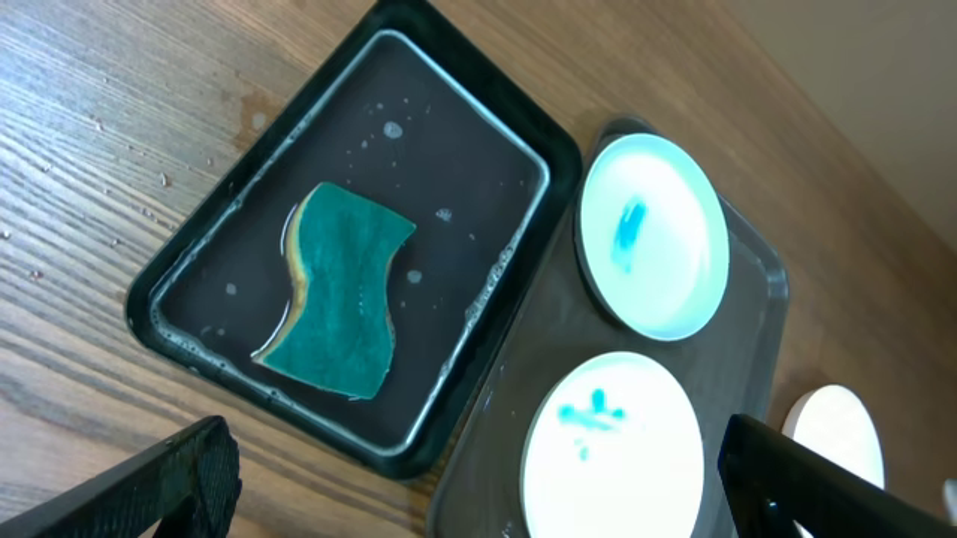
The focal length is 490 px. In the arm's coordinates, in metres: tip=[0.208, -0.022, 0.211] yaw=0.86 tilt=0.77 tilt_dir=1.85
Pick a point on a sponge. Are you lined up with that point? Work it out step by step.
Sponge: at (341, 292)
Spot straight below the gripper: (310, 381)
Error right in the image: about 0.013 m
Error up in the image: about 0.049 m
Image right, in the arm's axes = (cos(yaw), sin(yaw)) = (cos(0.86), sin(0.86)) = (0.652, 0.758)
Image up, in the arm's axes = (-sin(yaw), cos(yaw)) = (-0.758, 0.652)
Move = error right * image right + error up * image up = 0.013 * (0.652, 0.758) + 0.049 * (-0.758, 0.652) = (-0.029, 0.042) m
Goal = tip + move = (0.208, -0.022) + (-0.029, 0.042) = (0.179, 0.020) m
Distance to move = sqrt((-0.029)^2 + 0.042^2) = 0.051 m
Lined up (within 0.02 m)? 0.051 >= 0.02, so no
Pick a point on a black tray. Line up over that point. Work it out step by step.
Black tray: at (435, 136)
Spot straight below the gripper: (310, 381)
Error right in the image: about 0.078 m
Error up in the image: about 0.168 m
Image right, in the arm's axes = (cos(yaw), sin(yaw)) = (cos(0.86), sin(0.86)) = (0.652, 0.758)
Image up, in the arm's axes = (-sin(yaw), cos(yaw)) = (-0.758, 0.652)
Move = error right * image right + error up * image up = 0.078 * (0.652, 0.758) + 0.168 * (-0.758, 0.652) = (-0.076, 0.169) m
Goal = tip + move = (0.208, -0.022) + (-0.076, 0.169) = (0.132, 0.147) m
Distance to move = sqrt((-0.076)^2 + 0.169^2) = 0.185 m
Lined up before moving (within 0.02 m)? 0.185 >= 0.02, so no
